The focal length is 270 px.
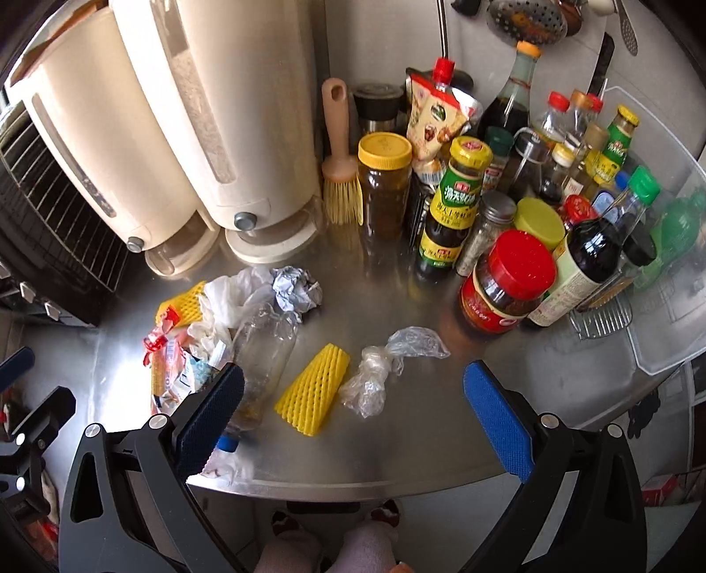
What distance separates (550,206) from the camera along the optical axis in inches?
10.98

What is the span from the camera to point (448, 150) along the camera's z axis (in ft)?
0.820

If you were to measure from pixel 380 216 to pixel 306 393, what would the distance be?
8.57 inches

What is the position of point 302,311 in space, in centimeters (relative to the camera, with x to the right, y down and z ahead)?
(-5.7, 2.5, 30.5)

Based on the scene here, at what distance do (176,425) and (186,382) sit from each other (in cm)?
18.7

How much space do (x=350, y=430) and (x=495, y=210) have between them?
270 millimetres

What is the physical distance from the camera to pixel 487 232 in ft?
0.856

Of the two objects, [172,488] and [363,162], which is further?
[363,162]

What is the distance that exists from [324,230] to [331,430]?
0.869ft

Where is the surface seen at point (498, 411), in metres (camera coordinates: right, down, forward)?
(0.051, 0.043, 0.078)

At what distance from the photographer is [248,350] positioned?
0.299 meters

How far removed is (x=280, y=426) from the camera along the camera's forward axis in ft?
0.842

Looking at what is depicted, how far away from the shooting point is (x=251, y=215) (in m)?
0.271

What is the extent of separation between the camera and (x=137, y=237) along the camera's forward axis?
26.8 cm

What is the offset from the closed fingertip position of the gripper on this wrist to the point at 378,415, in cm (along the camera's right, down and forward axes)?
(2.6, 9.5, 13.2)

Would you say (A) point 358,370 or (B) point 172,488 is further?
(A) point 358,370

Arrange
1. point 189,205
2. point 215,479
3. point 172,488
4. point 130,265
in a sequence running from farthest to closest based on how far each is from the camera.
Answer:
point 130,265
point 189,205
point 215,479
point 172,488

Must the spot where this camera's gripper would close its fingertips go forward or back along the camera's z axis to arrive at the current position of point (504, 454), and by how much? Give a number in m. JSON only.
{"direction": "back", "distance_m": 0.061}

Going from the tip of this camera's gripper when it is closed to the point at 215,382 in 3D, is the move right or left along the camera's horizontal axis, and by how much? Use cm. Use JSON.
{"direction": "left", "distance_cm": 5.3}

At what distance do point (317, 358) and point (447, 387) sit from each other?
144mm

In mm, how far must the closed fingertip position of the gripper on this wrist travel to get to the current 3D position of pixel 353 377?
159

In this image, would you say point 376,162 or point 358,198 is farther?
point 358,198

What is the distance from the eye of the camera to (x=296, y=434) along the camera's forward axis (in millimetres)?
253

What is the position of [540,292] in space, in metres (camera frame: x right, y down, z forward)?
(0.171, 0.002, 0.204)

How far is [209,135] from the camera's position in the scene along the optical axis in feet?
0.586

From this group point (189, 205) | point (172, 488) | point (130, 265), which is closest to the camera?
point (172, 488)

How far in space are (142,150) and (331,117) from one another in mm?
215
